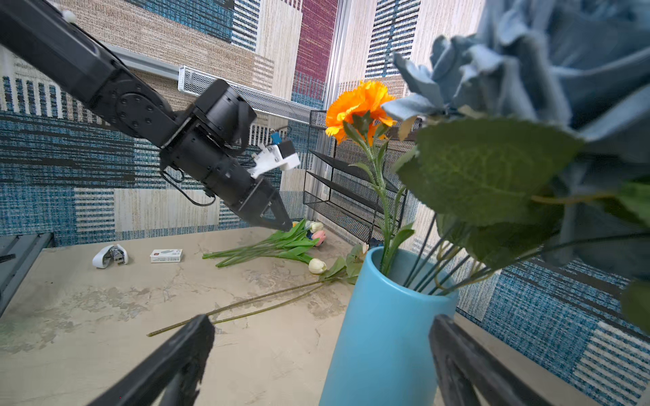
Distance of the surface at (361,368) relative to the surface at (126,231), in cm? 71.3 centimeters
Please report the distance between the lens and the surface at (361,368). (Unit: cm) 17.4 centimeters
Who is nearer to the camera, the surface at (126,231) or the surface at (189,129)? the surface at (189,129)
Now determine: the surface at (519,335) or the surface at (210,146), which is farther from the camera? the surface at (519,335)
